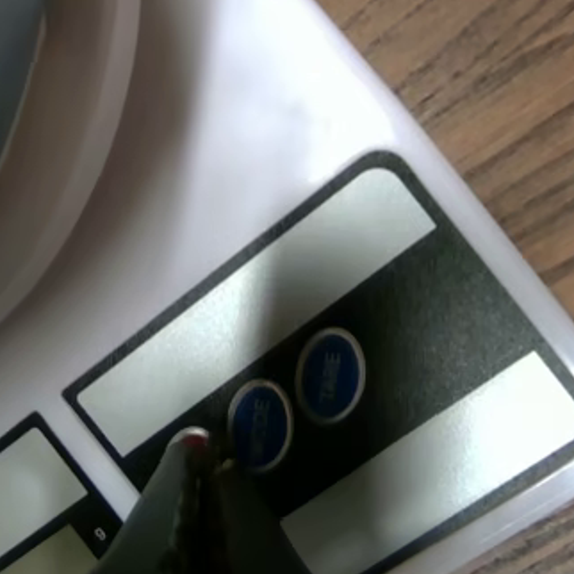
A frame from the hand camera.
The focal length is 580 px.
1. In the image, to move the round blue TARE button seen at (328, 368) to the scale seen at (286, 223), is the direction down or up?
up
2. Is the width of the round blue TARE button seen at (328, 368) under 30 mm?
yes
